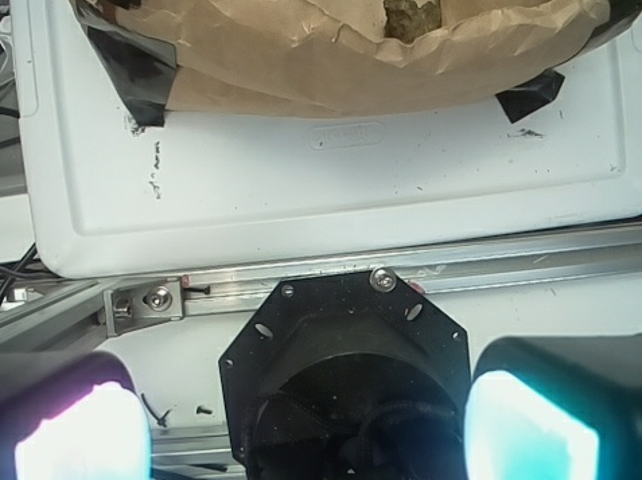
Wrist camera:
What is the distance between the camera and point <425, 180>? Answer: Its depth is about 27.9 cm.
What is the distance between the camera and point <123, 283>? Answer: Its depth is about 27.3 cm.
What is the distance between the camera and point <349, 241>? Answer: Its depth is about 28.0 cm.
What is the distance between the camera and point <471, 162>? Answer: Its depth is about 28.0 cm.
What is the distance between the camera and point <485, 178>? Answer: Its depth is about 28.0 cm.
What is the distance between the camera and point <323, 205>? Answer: Its depth is about 27.9 cm.
